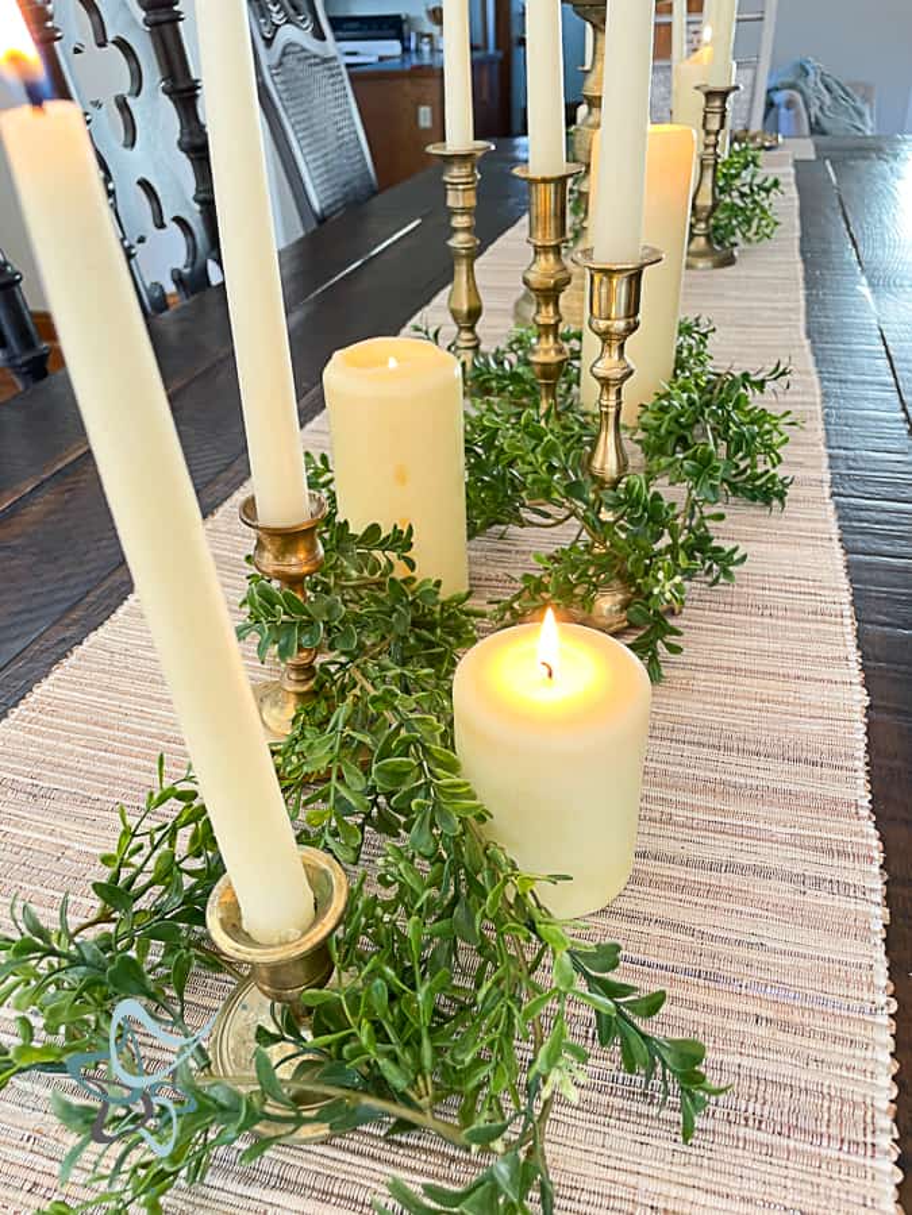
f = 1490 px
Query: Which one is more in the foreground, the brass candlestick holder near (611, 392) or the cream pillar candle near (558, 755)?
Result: The cream pillar candle
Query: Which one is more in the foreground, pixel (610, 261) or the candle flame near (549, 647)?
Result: The candle flame near (549, 647)
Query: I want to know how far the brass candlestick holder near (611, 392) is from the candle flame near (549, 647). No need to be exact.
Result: 18 centimeters
